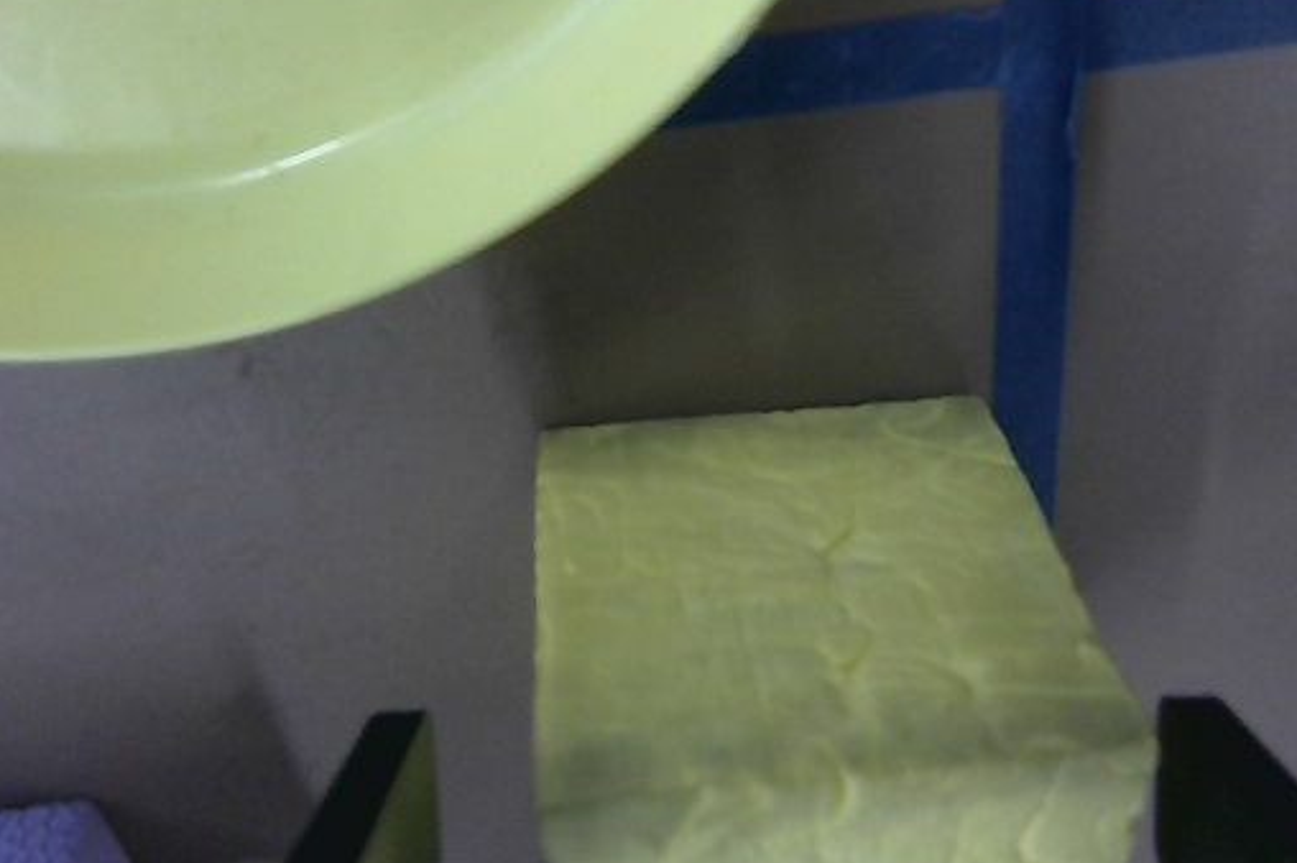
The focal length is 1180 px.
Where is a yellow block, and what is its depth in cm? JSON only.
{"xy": [823, 675], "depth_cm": 12.3}
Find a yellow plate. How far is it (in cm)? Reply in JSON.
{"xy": [335, 11], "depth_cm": 12.7}
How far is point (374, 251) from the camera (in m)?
0.127
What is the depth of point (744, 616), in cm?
13.1
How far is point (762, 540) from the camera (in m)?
0.141
